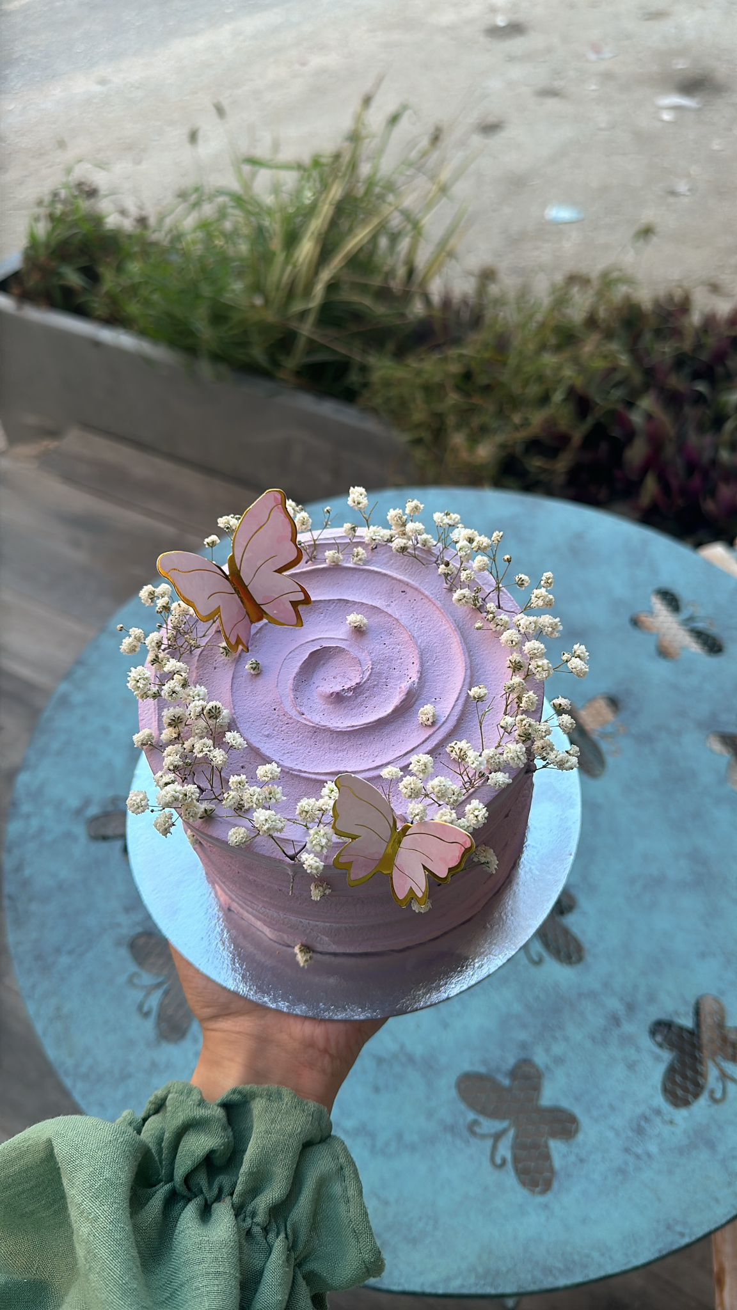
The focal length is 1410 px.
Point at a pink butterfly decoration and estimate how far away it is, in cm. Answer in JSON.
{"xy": [244, 574], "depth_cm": 49.5}
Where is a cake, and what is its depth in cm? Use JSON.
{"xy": [347, 721], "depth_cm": 49.5}
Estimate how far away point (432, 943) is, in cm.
52.3
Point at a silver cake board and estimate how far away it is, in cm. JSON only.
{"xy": [356, 972], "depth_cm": 51.7}
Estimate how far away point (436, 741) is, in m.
0.485
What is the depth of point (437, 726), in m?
0.490
